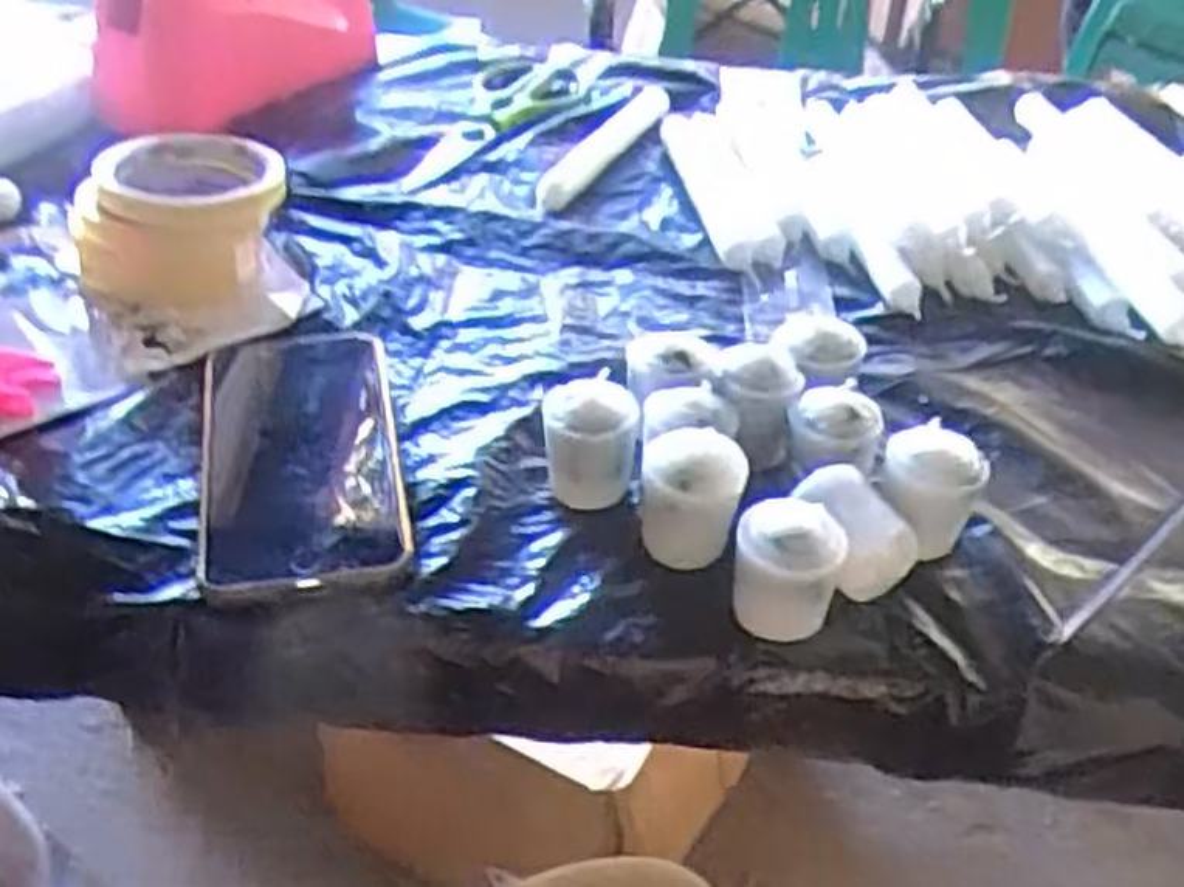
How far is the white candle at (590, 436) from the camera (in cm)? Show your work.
Edge pixels: (590, 378), (590, 511)
True size across the line of sight ≈ 5.4 cm
Apparent size = 511 - 378 = 133 px
Focal length ≈ 1180 px
Distance from the camera = focal length · true size / apparent size = 1180 · 5.4 / 133 = 47.9 cm
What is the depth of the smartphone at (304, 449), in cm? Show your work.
Edge pixels: (309, 334), (307, 591)
True size across the line of sight ≈ 10.7 cm
Apparent size = √((309 - 307)² + (591 - 334)²) = 257 px
Distance from the camera = focal length · true size / apparent size = 1180 · 10.7 / 257 = 49.1 cm
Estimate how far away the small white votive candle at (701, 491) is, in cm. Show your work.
Edge pixels: (694, 428), (694, 570)
True size across the line of sight ≈ 5.6 cm
Apparent size = 570 - 428 = 142 px
Distance from the camera = focal length · true size / apparent size = 1180 · 5.6 / 142 = 46.5 cm
